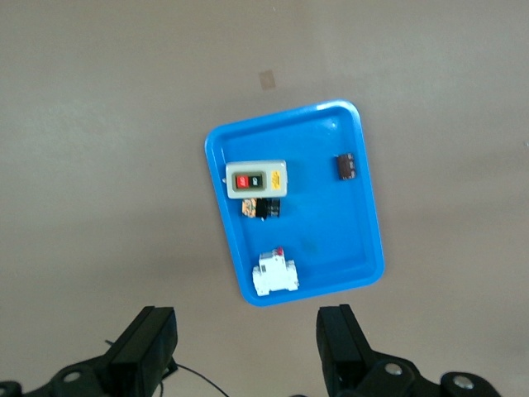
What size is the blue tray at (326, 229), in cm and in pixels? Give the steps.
Real size ≈ 32.7 cm
Edges: (277, 113), (316, 295)
Size in the image = sqrt((316 - 277)^2 + (295 - 113)^2) = 186 px
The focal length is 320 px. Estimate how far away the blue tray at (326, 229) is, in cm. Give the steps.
Depth = focal length * real size / size in the image = 320 * 32.7 / 186 = 56.3 cm
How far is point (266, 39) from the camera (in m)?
0.530
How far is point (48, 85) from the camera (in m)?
0.549
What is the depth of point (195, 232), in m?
0.595
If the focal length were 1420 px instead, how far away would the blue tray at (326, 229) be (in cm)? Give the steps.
Depth = focal length * real size / size in the image = 1420 * 32.7 / 186 = 249.6 cm
